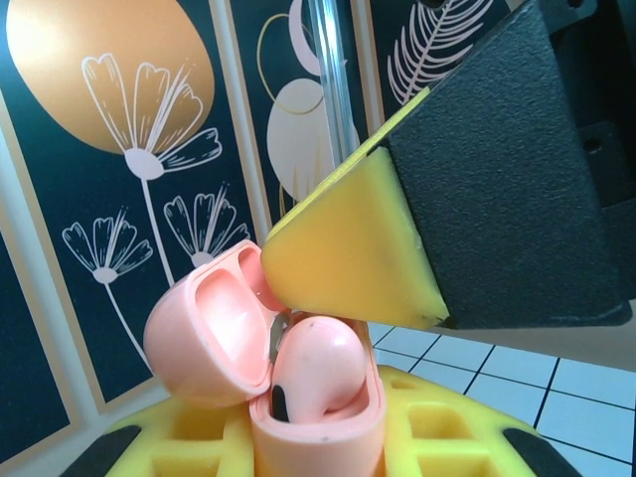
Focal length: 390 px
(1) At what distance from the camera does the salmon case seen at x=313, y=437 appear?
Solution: 5.2 cm
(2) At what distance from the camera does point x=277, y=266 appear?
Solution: 8.5 cm
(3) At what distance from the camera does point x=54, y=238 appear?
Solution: 46.5 cm
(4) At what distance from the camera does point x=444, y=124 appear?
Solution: 6.3 cm
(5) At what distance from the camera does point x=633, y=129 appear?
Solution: 7.2 cm
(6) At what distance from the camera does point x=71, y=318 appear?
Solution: 48.2 cm
